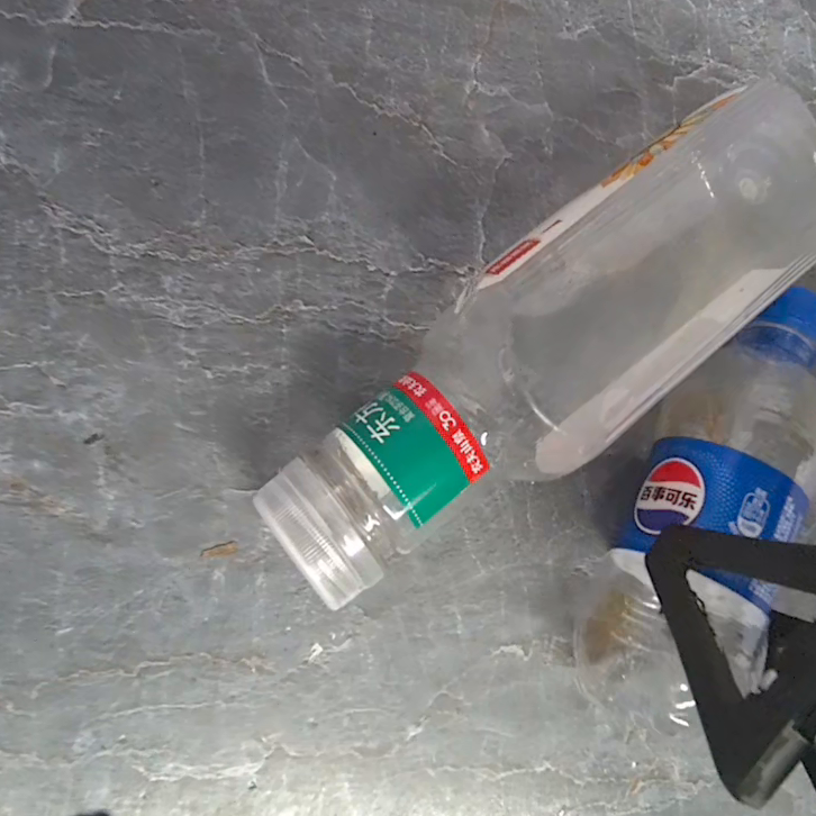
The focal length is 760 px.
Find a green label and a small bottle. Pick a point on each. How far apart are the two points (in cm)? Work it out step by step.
Green label: pixel (408, 433), depth: about 21.0 cm
Small bottle: pixel (647, 269), depth: about 22.7 cm
Gap across the image: about 8.4 cm
Depth gap = 22.7 - 21.0 = 1.7 cm
Straight-line distance = sqrt(gap across the image^2 + depth gap^2) = sqrt(8.4^2 + 1.7^2) = 8.6 cm
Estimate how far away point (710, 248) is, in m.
0.23
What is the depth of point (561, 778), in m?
0.28
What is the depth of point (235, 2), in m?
0.24
